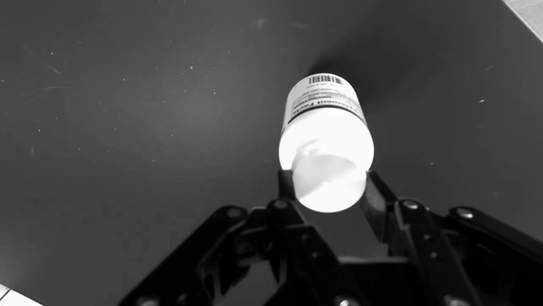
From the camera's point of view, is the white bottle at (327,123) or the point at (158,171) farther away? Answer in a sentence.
The point at (158,171) is further.
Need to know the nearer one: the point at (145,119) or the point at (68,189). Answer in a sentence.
The point at (145,119) is nearer.
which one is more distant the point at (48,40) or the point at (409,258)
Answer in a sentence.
It would be the point at (48,40).
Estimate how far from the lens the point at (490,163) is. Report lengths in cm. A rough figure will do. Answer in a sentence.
The camera is 29 cm from the point at (490,163).
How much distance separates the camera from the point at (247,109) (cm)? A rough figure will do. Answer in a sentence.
Its depth is about 30 cm.
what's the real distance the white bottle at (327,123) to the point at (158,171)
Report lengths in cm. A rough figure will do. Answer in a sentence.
That's roughly 24 cm.
